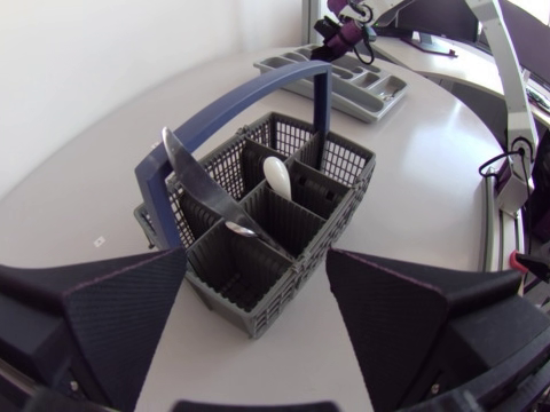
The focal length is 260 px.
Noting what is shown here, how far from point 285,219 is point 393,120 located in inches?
16.87

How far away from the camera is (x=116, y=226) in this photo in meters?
0.350

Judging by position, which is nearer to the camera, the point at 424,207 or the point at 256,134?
the point at 256,134

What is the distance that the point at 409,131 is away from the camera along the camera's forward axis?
51.0 cm

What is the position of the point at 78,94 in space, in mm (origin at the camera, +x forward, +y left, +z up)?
(479, 501, 280)

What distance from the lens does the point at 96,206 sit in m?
0.375

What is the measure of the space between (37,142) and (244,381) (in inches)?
26.92

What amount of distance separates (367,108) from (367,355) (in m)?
0.585

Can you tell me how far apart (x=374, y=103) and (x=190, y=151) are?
530 millimetres

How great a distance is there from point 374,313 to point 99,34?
2.488 ft

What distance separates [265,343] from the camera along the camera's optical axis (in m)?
0.256

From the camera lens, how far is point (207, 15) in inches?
27.25

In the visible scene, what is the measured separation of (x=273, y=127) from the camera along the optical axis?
336 millimetres

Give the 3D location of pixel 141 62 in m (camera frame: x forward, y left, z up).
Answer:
(0.595, 0.382, 0.413)

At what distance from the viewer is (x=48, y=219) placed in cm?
35.1

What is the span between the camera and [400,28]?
917mm

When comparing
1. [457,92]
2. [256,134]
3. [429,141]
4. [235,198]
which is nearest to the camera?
[256,134]

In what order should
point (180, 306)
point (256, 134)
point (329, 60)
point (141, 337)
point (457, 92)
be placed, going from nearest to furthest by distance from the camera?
point (141, 337) < point (180, 306) < point (256, 134) < point (329, 60) < point (457, 92)

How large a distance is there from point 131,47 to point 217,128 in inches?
25.88

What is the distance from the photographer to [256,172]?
32.4cm

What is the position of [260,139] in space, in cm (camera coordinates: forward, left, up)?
(33.2, 1.8, 8.8)

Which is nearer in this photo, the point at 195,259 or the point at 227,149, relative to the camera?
the point at 195,259

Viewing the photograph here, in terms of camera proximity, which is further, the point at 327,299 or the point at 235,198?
the point at 235,198
